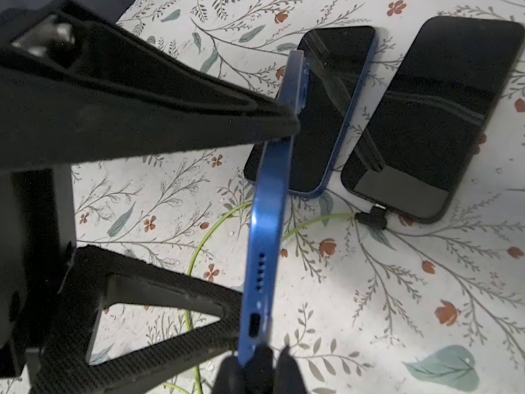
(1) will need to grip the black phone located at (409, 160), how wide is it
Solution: Around 2.7 in
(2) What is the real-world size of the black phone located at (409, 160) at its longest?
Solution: Around 5.8 in
